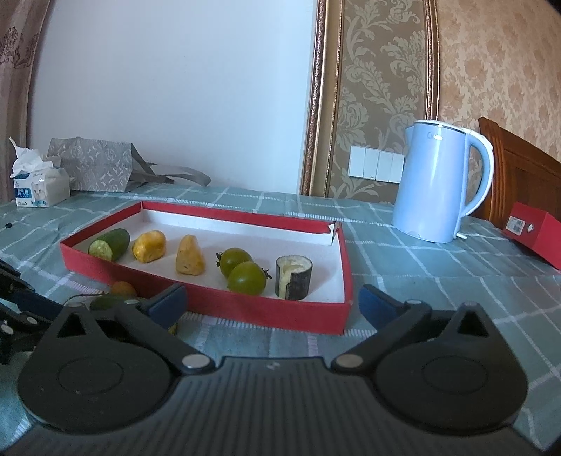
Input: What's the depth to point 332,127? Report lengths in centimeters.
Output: Around 68.4 centimeters.
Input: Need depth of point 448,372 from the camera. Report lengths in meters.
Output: Around 0.044 meters.
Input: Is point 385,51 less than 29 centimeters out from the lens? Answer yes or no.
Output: No.
